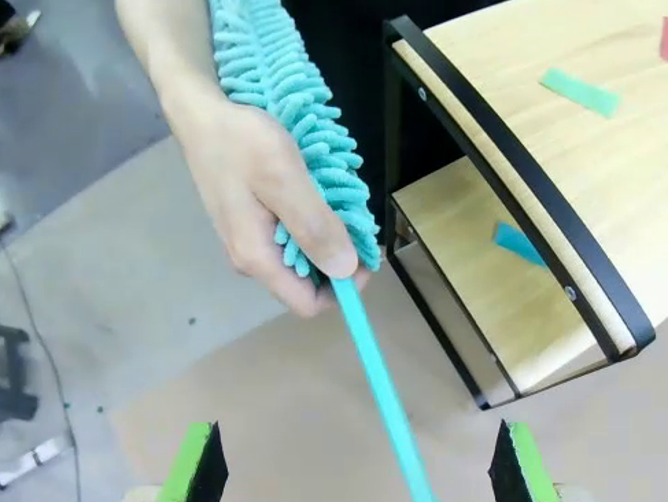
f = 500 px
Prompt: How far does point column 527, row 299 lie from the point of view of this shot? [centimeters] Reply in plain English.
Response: From the lens, point column 527, row 299 is about 38.2 cm away.

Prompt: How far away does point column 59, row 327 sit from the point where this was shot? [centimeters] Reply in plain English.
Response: From the lens, point column 59, row 327 is about 159.5 cm away.

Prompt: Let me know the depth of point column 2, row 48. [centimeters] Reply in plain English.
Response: Measured from the camera, point column 2, row 48 is 223.5 cm away.

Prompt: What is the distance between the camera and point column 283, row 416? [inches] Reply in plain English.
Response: From the lens, point column 283, row 416 is about 20.6 in away.

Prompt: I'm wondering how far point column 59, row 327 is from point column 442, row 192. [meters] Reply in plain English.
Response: Between point column 442, row 192 and point column 59, row 327, the distance is 1.626 m.

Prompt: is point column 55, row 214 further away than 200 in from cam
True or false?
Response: False.

